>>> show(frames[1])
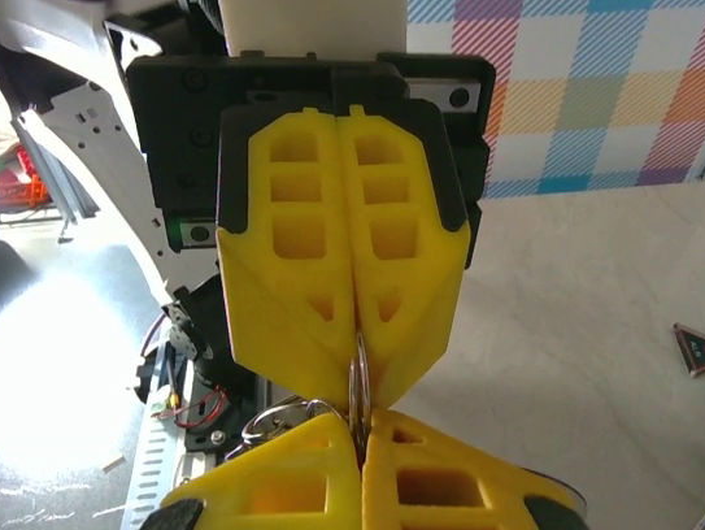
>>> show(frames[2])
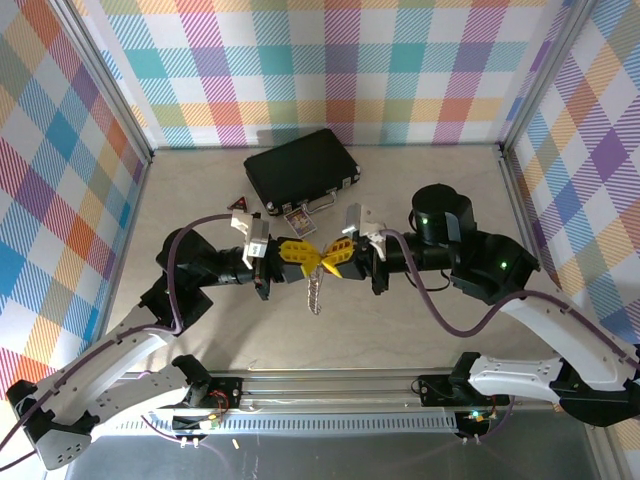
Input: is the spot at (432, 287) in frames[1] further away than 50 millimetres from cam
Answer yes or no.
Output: Yes.
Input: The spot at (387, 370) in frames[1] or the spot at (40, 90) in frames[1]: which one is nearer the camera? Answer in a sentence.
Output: The spot at (387, 370) in frames[1] is in front.
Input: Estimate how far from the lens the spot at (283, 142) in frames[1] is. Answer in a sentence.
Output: The spot at (283, 142) in frames[1] sits about 112 millimetres away.
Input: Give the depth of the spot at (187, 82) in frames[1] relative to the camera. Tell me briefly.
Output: Estimated at 127 millimetres.
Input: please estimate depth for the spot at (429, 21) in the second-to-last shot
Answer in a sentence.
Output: It's about 632 millimetres away.
